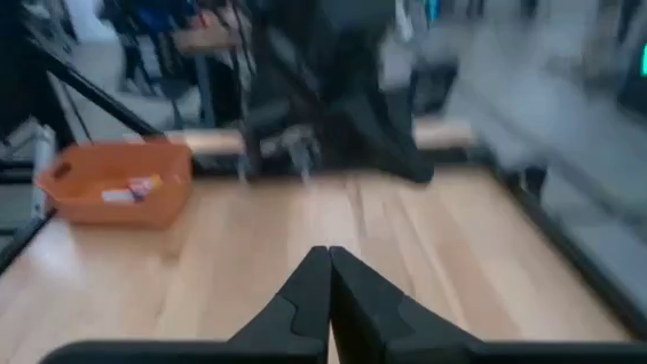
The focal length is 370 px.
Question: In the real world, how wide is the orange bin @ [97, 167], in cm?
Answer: 22.0 cm

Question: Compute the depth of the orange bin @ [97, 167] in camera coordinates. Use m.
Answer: 0.650 m

